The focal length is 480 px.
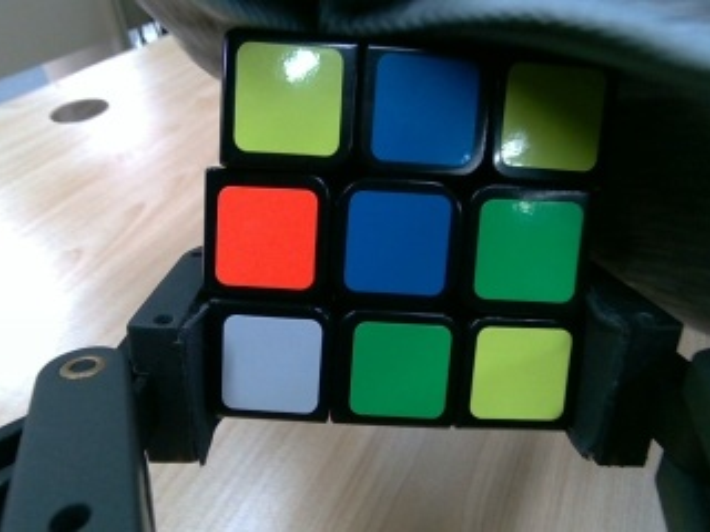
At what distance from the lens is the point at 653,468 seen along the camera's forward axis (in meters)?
0.171

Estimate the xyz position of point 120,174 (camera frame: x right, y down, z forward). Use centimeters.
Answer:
(-16.2, -6.4, 32.3)

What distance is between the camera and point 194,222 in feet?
0.920

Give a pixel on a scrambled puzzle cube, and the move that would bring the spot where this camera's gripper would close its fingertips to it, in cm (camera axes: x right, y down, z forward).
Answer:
(398, 229), offset (0.4, -1.4, -3.4)

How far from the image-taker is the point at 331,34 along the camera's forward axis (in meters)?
0.075

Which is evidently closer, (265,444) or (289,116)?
(289,116)

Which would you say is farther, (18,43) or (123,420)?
(18,43)

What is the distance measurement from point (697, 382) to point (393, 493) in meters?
0.119

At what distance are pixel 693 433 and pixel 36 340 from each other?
0.797 ft

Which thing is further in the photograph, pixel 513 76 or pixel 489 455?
pixel 489 455

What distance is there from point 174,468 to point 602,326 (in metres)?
0.153

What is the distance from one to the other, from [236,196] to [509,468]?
0.144m

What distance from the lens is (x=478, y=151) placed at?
7.9 cm

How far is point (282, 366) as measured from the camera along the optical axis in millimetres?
82

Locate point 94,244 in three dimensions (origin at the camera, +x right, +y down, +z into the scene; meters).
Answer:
(-0.149, -0.012, 0.266)

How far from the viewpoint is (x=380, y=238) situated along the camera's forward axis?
0.263 ft

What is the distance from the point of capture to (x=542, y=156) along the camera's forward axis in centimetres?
8.0

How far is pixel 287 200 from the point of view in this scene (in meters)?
0.079
